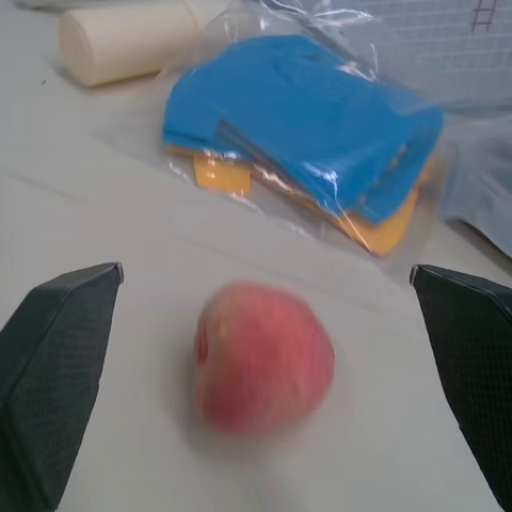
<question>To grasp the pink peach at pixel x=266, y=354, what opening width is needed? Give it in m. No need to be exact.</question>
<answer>0.05 metres</answer>
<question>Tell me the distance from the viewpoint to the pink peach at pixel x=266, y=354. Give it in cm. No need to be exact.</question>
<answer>14 centimetres</answer>
